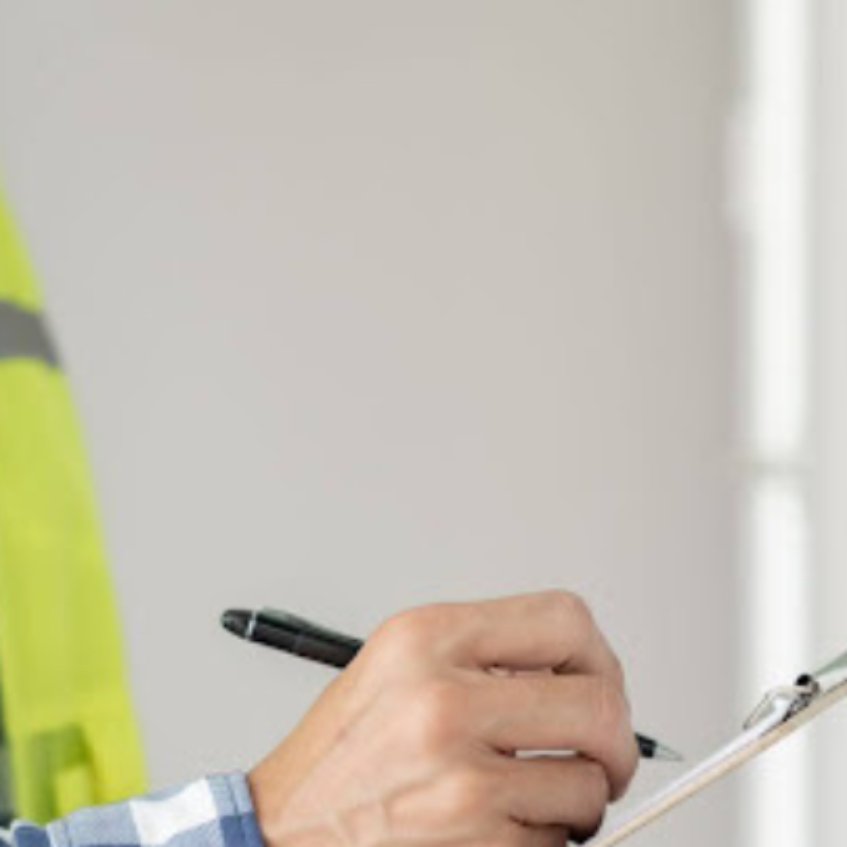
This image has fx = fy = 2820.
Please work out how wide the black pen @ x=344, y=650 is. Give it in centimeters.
1.0 centimeters.
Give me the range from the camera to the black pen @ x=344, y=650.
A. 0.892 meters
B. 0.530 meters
A. 0.892 meters
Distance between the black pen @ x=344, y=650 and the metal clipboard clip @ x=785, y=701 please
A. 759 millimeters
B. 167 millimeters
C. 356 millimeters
B. 167 millimeters
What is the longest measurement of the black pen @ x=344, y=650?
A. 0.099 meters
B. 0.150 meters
B. 0.150 meters
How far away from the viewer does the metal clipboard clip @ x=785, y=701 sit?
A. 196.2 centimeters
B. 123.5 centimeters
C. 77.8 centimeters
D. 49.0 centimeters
C. 77.8 centimeters
